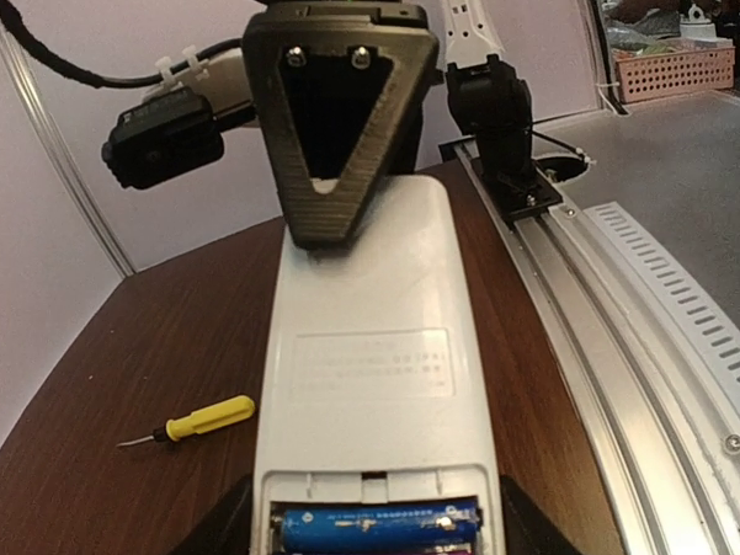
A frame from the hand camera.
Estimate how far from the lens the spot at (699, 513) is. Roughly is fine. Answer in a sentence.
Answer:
The spot at (699, 513) sits about 13 centimetres away.
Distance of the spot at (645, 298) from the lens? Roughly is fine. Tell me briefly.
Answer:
25 centimetres or so.
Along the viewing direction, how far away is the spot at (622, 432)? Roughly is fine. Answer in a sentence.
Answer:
It's roughly 19 centimetres from the lens.
